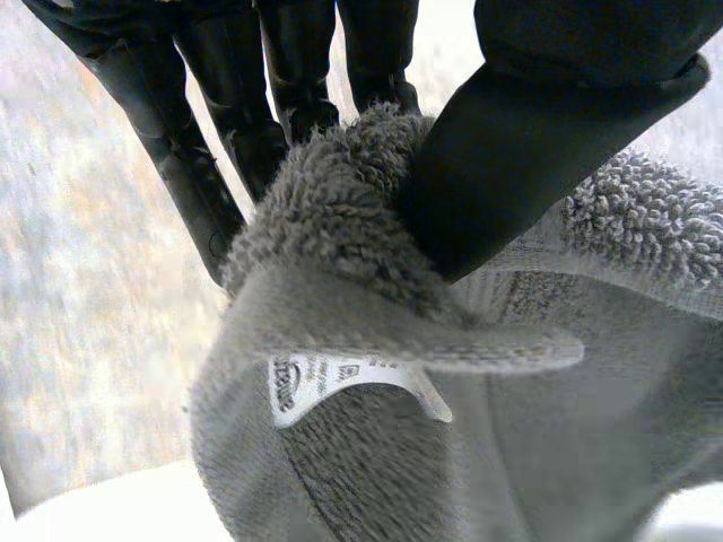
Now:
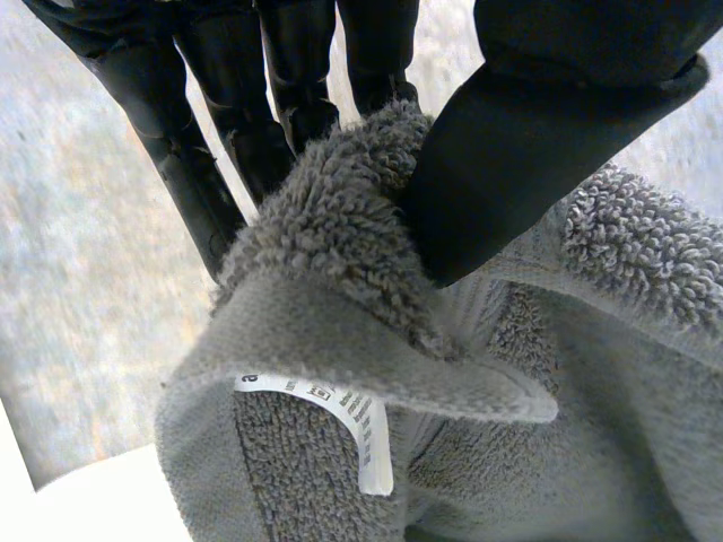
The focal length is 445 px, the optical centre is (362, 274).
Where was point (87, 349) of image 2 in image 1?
[78, 379]
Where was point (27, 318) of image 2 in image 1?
[22, 347]
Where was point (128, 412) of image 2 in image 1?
[114, 442]
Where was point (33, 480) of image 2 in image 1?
[13, 506]
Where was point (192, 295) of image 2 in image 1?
[184, 327]
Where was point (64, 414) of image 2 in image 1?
[51, 442]
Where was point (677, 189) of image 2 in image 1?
hidden
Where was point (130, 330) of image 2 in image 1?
[122, 361]
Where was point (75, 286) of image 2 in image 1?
[71, 316]
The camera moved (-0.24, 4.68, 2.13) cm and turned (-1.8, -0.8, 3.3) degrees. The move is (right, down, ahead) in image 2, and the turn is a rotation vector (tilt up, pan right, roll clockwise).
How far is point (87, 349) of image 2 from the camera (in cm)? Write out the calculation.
Same point in image 1: (78, 379)
Lens distortion: small
Corrected for the turn = (78, 379) rotated by (1.8, 0.8, -3.3) degrees = (95, 379)
Disparity in y = 379 - 349 = 30 px
Pixels from centre = 379 - 274 = 105 px
Depth = (focal length × move down - pixels from centre × move ahead) / disparity = (445 × 4.68 - 105 × 2.13) / 30 = (2082.6 - 223.65) / 30 = 1858.95 / 30 = 62.0 cm
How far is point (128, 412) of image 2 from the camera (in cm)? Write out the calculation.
Same point in image 1: (114, 442)
Lens distortion: small
Corrected for the turn = (114, 442) rotated by (1.8, 0.8, -3.3) degrees = (134, 439)
Disparity in y = 439 - 412 = 27 px
Pixels from centre = 439 - 274 = 165 px
Depth = (focal length × move down - pixels from centre × move ahead) / disparity = (445 × 4.68 - 165 × 2.13) / 27 = (2082.6 - 351.45) / 27 = 1731.15 / 27 = 64.1 cm
